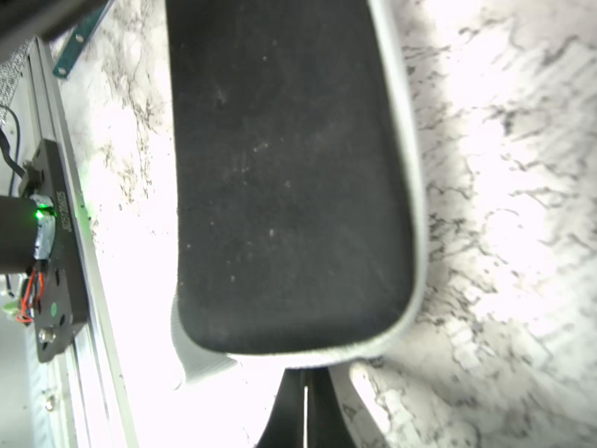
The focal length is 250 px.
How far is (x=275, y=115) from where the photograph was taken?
8.8cm

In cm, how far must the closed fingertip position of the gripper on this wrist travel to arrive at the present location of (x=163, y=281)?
10.4

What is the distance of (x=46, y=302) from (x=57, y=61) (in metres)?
0.241

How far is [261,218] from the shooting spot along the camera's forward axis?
0.290 ft

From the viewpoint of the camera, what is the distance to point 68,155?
24.6cm

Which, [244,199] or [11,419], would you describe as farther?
[11,419]

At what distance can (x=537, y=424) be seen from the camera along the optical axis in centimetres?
6.8

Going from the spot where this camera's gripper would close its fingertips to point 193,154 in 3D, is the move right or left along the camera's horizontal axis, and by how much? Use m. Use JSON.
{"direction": "left", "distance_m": 0.049}

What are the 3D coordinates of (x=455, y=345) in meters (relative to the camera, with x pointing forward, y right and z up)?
(0.079, 0.050, -0.036)

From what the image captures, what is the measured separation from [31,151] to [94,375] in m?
0.263

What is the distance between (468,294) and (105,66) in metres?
0.314

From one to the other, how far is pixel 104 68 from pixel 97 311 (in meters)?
0.197

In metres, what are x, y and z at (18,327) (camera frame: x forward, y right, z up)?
(0.255, -0.272, -0.093)

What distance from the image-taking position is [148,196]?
0.562 ft

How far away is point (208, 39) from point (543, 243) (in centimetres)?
14.1

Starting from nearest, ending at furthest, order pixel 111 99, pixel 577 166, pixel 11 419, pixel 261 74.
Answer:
pixel 577 166, pixel 261 74, pixel 111 99, pixel 11 419

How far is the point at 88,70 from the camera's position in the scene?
25.0cm

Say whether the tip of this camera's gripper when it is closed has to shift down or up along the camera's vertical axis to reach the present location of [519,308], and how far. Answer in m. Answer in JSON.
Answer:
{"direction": "up", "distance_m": 0.025}

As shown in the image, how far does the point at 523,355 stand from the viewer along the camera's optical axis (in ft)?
0.230

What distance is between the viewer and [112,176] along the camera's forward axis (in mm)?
201

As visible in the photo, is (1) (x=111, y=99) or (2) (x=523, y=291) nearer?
(2) (x=523, y=291)

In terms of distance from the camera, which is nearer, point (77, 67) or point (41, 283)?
point (41, 283)

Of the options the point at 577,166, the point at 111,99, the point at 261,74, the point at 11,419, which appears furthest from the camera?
the point at 11,419

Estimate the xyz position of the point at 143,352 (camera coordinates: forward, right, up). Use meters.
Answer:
(0.159, -0.095, -0.073)

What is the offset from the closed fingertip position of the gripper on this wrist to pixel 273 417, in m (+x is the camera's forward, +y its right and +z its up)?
(-0.032, -0.010, 0.003)

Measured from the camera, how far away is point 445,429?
7.8cm

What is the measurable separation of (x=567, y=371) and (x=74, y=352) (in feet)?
0.941
